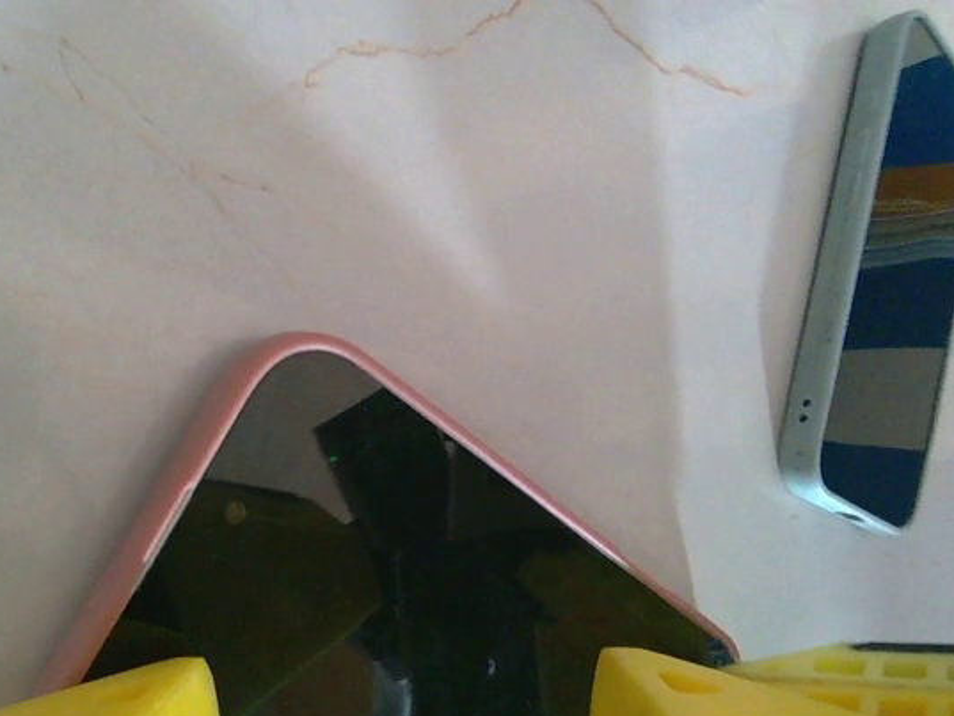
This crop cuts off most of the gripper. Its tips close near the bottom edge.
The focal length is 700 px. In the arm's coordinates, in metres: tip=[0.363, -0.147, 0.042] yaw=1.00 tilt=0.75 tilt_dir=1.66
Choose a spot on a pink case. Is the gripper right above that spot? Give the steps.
Pink case: pixel (231, 391)
Spot straight below the gripper: (333, 650)
Error right in the picture ≈ -0.014 m
Error up in the picture ≈ 0.041 m
Picture right, in the arm's axes = (cos(yaw), sin(yaw)) = (cos(1.00), sin(1.00)) = (0.540, 0.841)
Picture up, in the arm's axes = (-sin(yaw), cos(yaw)) = (-0.841, 0.540)
Move = error right · picture right + error up · picture up = -0.014 · (0.540, 0.841) + 0.041 · (-0.841, 0.540) = (-0.042, 0.010) m
Target = tip + move = (0.363, -0.147) + (-0.042, 0.010) = (0.321, -0.137) m
Length of the move = √((-0.042)² + 0.010²) = 0.043 m
Lined up (within 0.02 m)? 0.043 ≥ 0.02, so no
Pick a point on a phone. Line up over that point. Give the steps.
Phone: pixel (867, 382)
Spot straight below the gripper: (333, 650)
Error right in the picture ≈ 0.174 m
Error up in the picture ≈ 0.044 m
Picture right, in the arm's axes = (cos(yaw), sin(yaw)) = (cos(1.00), sin(1.00)) = (0.540, 0.841)
Picture up, in the arm's axes = (-sin(yaw), cos(yaw)) = (-0.841, 0.540)
Move = error right · picture right + error up · picture up = 0.174 · (0.540, 0.841) + 0.044 · (-0.841, 0.540) = (0.057, 0.170) m
Target = tip + move = (0.363, -0.147) + (0.057, 0.170) = (0.420, 0.023) m
Length of the move = √(0.057² + 0.170²) = 0.179 m
Already lined up (within 0.02 m)? 0.179 ≥ 0.02, so no
